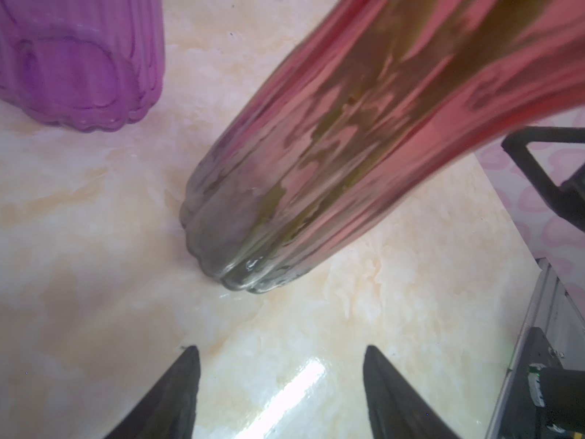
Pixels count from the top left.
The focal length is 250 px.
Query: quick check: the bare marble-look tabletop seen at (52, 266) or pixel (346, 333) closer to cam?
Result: The bare marble-look tabletop seen at (52, 266).
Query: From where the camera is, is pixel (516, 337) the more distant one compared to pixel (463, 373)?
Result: Yep.
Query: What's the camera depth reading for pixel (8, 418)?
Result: 109 millimeters.
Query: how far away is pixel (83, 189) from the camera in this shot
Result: 153 millimeters.
